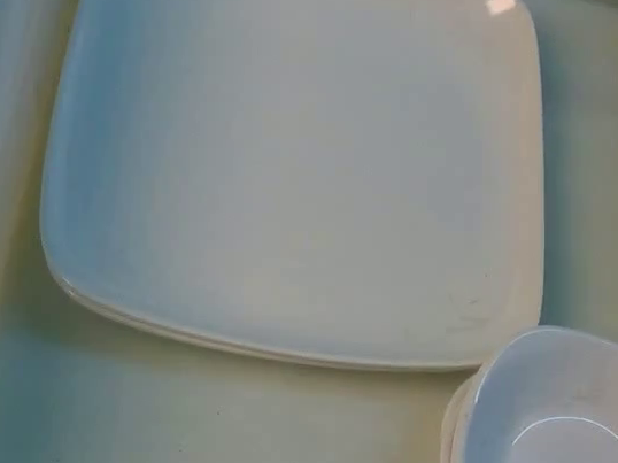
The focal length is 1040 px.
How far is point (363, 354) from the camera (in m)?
0.472
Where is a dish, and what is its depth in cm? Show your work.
Position in the image: (294, 171)
Endpoints: (59, 95), (542, 208)
Apparent span = sqrt((542 - 59)**2 + (208 - 95)**2) = 496 px
Actual span ~ 24.1 cm
Depth = focal length * actual span / apparent span = 1040 * 24.1 / 496 = 50.5 cm
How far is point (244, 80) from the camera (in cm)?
52.2
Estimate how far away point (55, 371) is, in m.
0.448
